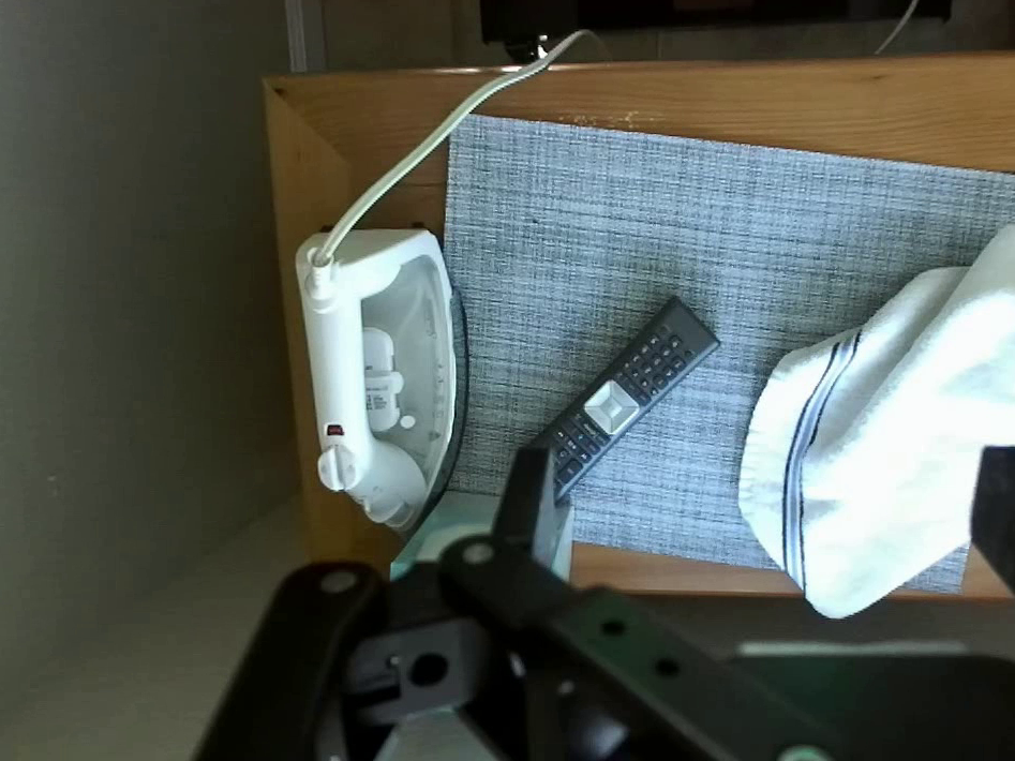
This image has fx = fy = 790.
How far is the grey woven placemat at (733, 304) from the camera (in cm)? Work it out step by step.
Actual size ≈ 33.2 cm
Opposite edges: (706, 559), (751, 146)
Size in pixels = sqrt((751 - 706)^2 + (559 - 146)^2) = 415 px
Depth = focal length * actual size / size in pixels = 790 * 33.2 / 415 = 63.2 cm
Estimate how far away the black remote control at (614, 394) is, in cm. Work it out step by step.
Actual size ≈ 4.7 cm
Opposite edges: (597, 377), (639, 419)
Size in pixels = sqrt((639 - 597)^2 + (419 - 377)^2) = 59 px
Depth = focal length * actual size / size in pixels = 790 * 4.7 / 59 = 62.9 cm
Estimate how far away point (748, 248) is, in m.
0.604
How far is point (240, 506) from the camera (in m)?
1.016
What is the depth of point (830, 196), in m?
0.591
